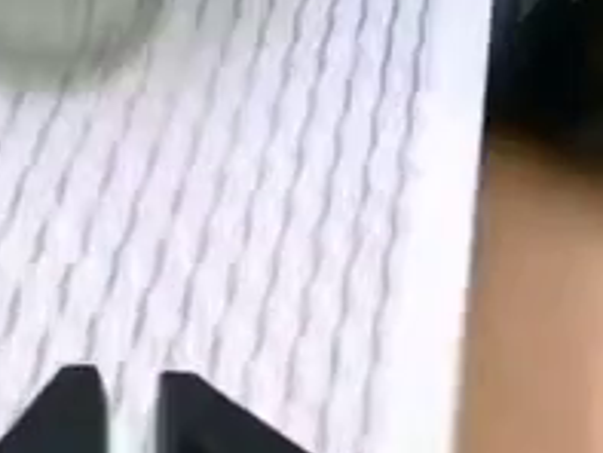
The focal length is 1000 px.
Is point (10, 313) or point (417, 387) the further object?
point (417, 387)

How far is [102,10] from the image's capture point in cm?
22.9

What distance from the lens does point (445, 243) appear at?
0.772 feet

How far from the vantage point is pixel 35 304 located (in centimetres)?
18.6

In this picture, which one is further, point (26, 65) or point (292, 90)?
point (292, 90)

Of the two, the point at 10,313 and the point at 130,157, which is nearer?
the point at 10,313

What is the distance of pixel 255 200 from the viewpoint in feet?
0.73

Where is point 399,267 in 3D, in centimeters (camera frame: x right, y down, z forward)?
(2.0, 0.9, 22.6)

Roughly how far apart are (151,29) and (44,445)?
0.559ft

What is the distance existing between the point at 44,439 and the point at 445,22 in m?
0.22

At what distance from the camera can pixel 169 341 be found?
19.3cm

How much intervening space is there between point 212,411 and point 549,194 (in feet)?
1.36

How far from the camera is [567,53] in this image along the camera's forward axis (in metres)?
0.49

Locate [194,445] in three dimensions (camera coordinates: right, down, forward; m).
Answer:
(-0.010, 0.020, 0.089)

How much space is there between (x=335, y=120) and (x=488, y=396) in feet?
0.67

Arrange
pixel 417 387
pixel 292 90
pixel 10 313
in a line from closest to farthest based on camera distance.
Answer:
pixel 10 313, pixel 417 387, pixel 292 90

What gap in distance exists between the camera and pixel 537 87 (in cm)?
49.5

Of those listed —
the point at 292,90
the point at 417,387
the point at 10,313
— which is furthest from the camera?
the point at 292,90

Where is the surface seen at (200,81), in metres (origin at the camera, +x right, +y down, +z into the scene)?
(-0.024, -0.034, 0.235)

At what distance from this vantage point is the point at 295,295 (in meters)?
0.21

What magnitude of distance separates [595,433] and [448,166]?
21.5 cm

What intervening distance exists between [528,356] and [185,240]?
257 mm

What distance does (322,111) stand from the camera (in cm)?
24.4
